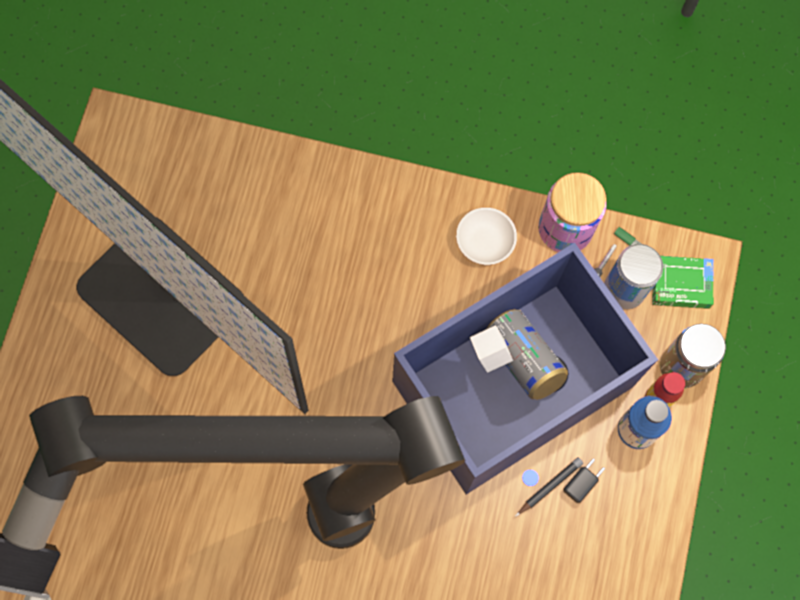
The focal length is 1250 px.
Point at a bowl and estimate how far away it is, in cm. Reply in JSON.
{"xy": [486, 236], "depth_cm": 192.6}
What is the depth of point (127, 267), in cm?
189.2
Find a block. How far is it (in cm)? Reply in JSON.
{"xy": [491, 349], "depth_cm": 173.2}
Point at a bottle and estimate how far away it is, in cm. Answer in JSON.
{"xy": [667, 388], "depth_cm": 176.3}
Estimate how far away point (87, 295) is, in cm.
187.8
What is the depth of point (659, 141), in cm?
274.3
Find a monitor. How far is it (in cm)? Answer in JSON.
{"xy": [160, 257], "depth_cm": 154.3}
